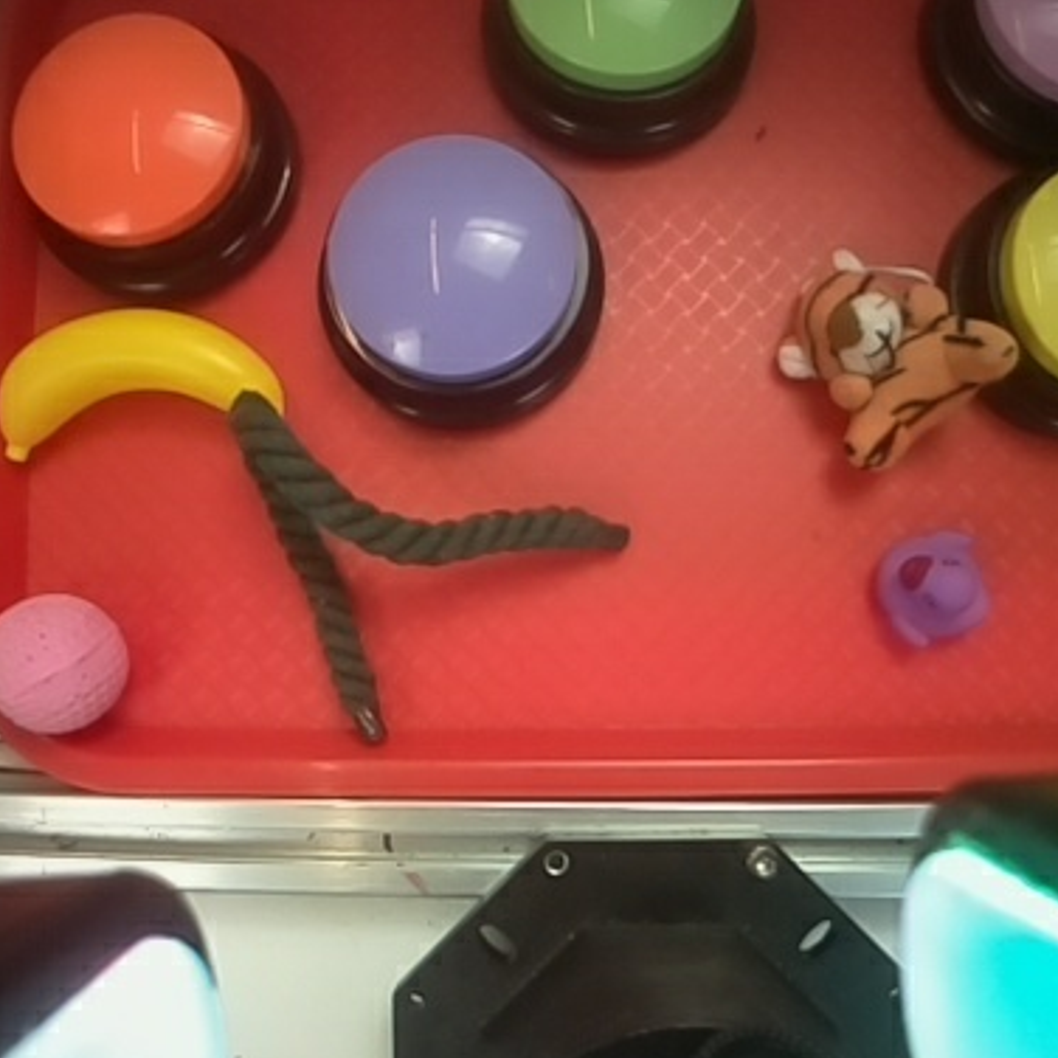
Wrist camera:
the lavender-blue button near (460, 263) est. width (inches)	3.0
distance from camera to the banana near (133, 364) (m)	0.275
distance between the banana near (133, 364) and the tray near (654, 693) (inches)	7.4
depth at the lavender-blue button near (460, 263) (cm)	25.9
